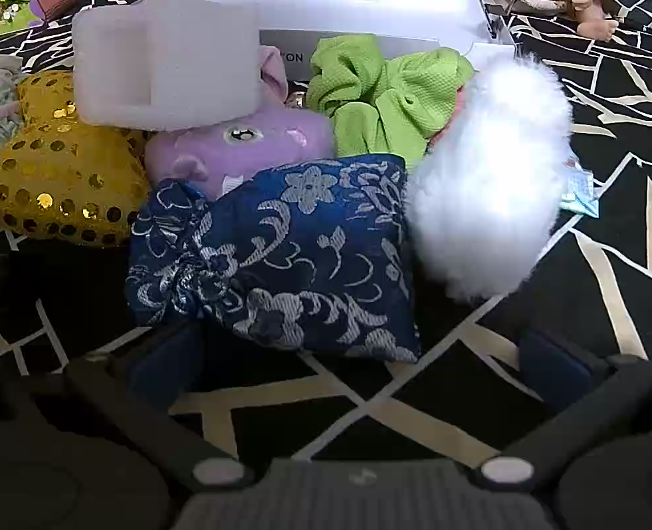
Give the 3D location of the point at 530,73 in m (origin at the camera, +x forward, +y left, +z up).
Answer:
(0.129, -0.060, 0.056)

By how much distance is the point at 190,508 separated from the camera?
0.05 meters

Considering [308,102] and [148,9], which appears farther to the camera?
[308,102]

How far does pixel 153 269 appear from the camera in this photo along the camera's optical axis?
15.1cm

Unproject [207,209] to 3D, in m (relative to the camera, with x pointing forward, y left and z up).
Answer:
(0.157, 0.038, 0.017)

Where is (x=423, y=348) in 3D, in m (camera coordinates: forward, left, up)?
(0.151, -0.030, -0.026)

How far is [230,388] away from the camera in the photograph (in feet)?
0.47

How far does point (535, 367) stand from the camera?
0.12 metres

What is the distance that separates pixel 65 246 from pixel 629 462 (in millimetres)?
202

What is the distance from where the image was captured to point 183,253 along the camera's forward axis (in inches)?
5.94

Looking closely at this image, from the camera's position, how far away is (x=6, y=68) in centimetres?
20.7

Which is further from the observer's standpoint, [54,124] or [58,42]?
[58,42]

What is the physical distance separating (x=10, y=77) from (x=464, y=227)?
23.6cm

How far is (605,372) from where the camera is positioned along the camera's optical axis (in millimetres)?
87

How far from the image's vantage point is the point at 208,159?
0.17 m

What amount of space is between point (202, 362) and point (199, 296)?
20 mm

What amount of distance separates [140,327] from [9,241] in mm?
93

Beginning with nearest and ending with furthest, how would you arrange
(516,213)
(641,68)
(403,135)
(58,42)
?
(516,213) → (403,135) → (641,68) → (58,42)

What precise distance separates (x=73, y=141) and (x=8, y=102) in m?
0.07

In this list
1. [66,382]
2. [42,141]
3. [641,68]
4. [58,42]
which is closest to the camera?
[66,382]

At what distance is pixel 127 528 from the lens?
0.158 feet

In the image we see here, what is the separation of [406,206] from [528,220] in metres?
0.04

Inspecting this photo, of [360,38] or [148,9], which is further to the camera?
[360,38]
